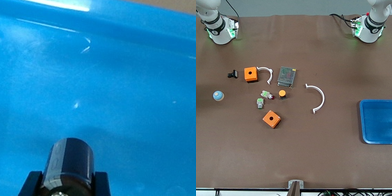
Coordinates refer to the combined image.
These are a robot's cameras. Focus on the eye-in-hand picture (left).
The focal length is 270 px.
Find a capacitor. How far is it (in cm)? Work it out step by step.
Pixel: (67, 178)
Edges: (42, 182), (92, 182)
Size in the image = 92 - 42 = 50 px
Actual size ≈ 2.6 cm
Distance from the camera = focal length * actual size / size in the image = 270 * 2.6 / 50 = 14.0 cm
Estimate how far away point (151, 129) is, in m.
0.20
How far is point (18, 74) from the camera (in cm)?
19.9
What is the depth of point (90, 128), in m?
0.21
